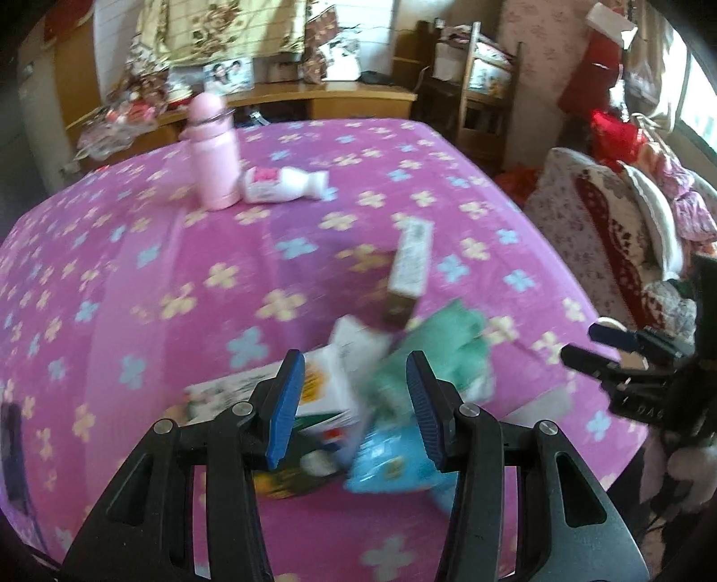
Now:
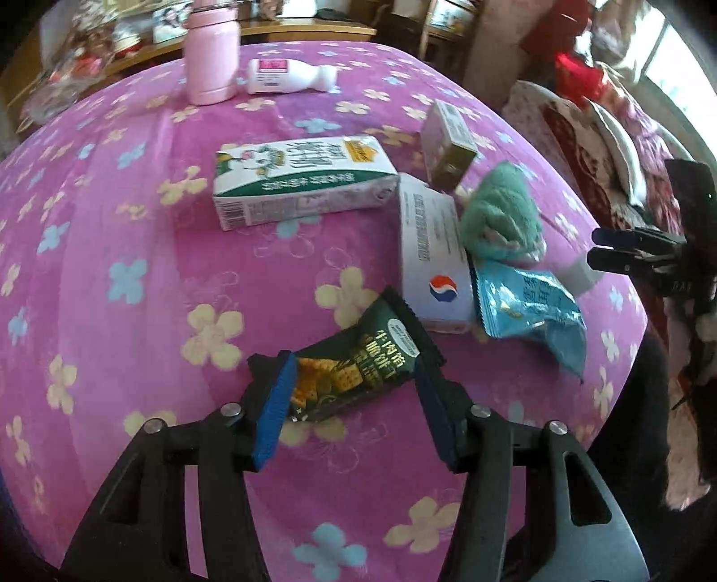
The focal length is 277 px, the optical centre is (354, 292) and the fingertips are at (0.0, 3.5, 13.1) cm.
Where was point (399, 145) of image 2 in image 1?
[364, 272]
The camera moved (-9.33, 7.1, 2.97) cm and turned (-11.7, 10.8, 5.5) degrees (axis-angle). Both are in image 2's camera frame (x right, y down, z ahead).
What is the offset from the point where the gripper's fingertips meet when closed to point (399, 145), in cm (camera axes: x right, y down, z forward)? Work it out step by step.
Same point in image 1: (364, 272)
Lens distortion: significant, but it mostly cancels in the depth
With the camera's turn undone = (364, 272) rotated by (11.7, -10.8, -5.5) degrees = (306, 214)
Parallax in x = 306 - 399 = -93 px
Pixels from centre = 306 - 354 = -48 px
Depth = (focal length · move right - pixels from centre · move ahead) / parallax = (277 · (-9.33) - (-48) · 2.97) / (-93) = (-2584.41 - (-142.56)) / (-93) = -2441.85 / (-93) = 26.3 cm
Right of the camera ≈ 4.7 cm
Down from the camera ≈ -15.7 cm
Offset = (right, down, depth) - fingertips = (4.7, -15.7, 26.3) - (0.0, 3.5, 13.1) = (4.7, -19.2, 13.2) cm
Between the fingers? no
